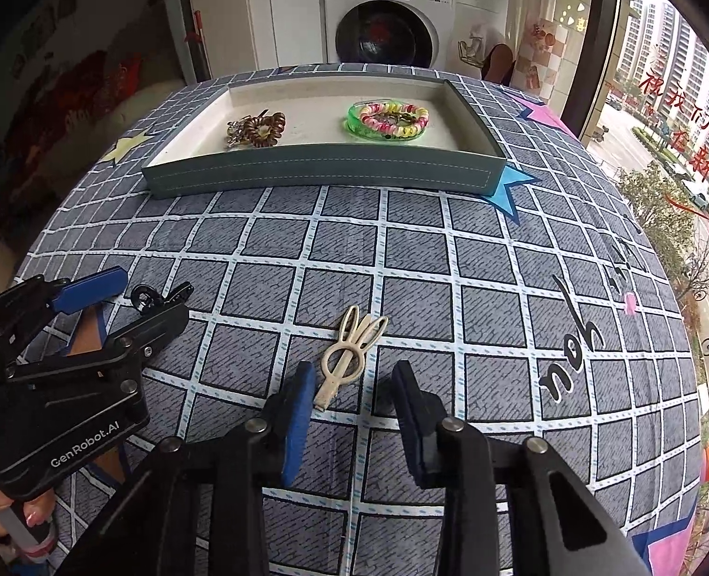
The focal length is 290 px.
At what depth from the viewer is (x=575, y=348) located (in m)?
0.130

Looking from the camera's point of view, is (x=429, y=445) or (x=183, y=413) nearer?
(x=429, y=445)

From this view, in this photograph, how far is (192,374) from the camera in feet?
0.415

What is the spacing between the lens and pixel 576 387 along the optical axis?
0.118 meters

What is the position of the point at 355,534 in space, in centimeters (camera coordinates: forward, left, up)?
(8.8, -0.1, -10.2)

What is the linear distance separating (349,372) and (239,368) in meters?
0.053

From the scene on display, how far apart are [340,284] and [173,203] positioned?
0.559 ft

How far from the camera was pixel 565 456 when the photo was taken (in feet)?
0.323

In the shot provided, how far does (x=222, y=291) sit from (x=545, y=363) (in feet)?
0.604

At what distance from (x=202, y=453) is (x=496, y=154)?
24.4 centimetres

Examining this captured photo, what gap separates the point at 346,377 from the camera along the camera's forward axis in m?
0.127

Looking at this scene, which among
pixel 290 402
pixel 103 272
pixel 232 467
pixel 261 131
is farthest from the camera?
pixel 261 131

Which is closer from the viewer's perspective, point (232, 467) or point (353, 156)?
point (232, 467)

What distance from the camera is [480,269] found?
0.160 metres

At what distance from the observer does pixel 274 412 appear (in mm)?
83

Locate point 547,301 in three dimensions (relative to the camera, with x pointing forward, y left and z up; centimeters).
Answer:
(14.8, -11.7, -0.7)

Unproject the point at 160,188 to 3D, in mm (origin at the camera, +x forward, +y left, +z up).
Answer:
(198, 166, 87)

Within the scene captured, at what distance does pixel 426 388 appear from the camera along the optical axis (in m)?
0.124

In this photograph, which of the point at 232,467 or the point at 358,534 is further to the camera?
the point at 358,534

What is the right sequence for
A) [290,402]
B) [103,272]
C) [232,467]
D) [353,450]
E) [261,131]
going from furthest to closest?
[261,131] → [103,272] → [353,450] → [290,402] → [232,467]

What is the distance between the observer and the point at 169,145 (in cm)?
21.1

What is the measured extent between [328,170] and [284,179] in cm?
3.4

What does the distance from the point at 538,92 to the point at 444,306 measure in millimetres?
1131
